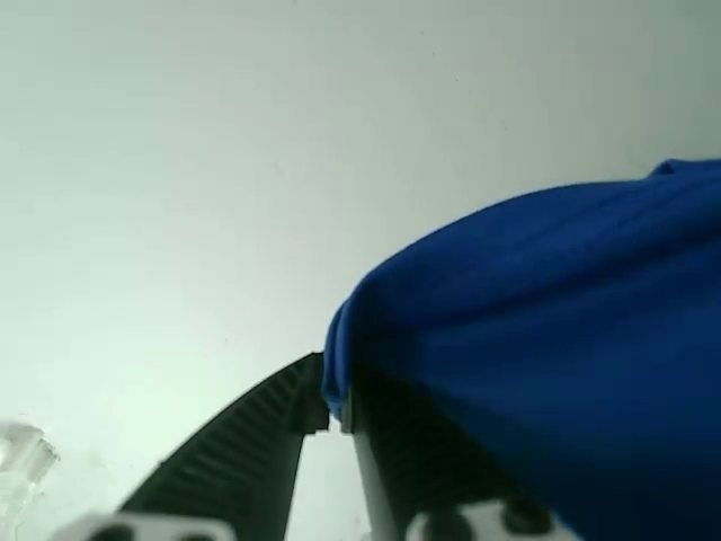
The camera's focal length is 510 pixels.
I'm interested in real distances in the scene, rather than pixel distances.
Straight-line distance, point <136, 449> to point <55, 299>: 133 millimeters.
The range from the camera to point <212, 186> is 318 millimeters.
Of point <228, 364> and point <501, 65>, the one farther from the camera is point <228, 364>.
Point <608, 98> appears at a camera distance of 293 millimeters.
